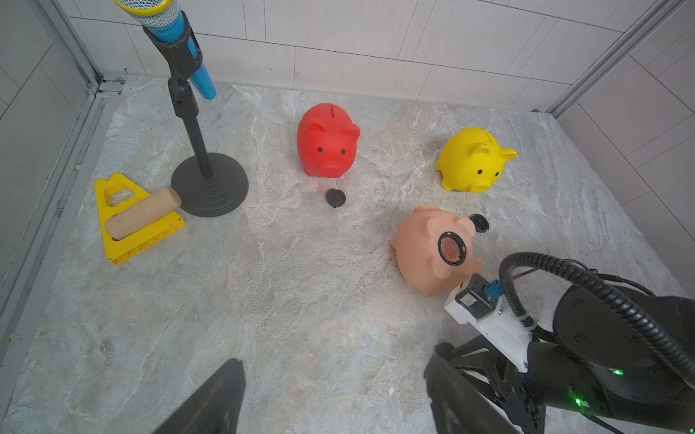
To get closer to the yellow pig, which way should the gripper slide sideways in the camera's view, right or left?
Right.
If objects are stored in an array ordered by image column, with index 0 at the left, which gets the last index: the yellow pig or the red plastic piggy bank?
The yellow pig.
